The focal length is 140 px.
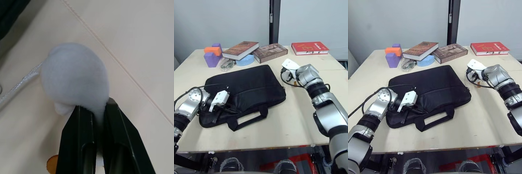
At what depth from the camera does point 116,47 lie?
17.4 centimetres

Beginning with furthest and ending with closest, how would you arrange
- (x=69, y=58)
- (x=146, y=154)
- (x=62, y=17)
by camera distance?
(x=62, y=17)
(x=69, y=58)
(x=146, y=154)

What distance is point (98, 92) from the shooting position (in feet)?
0.24

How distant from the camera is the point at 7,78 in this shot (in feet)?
0.36

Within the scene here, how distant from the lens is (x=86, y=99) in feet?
0.24

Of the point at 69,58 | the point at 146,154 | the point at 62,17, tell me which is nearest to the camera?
the point at 146,154

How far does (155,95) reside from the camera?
18.8 centimetres

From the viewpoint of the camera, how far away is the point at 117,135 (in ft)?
0.21

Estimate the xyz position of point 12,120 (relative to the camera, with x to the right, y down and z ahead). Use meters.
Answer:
(-0.057, 0.026, 0.107)

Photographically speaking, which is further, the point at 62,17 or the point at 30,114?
the point at 62,17

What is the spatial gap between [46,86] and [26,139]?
4.9 centimetres

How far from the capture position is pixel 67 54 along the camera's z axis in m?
0.09

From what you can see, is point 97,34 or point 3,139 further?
point 97,34

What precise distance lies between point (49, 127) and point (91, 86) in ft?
0.20

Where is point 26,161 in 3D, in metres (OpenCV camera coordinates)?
(-0.046, 0.056, 0.106)

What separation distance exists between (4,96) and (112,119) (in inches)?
3.39

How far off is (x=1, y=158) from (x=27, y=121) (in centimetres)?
3.0

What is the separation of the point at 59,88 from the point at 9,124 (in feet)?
0.18

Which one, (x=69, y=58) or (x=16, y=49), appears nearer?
(x=69, y=58)

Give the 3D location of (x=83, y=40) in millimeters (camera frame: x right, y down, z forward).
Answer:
(-4, -50, 154)

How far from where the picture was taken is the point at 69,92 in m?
0.08

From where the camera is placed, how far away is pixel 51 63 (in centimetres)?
9.0

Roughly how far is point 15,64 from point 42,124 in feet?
0.17
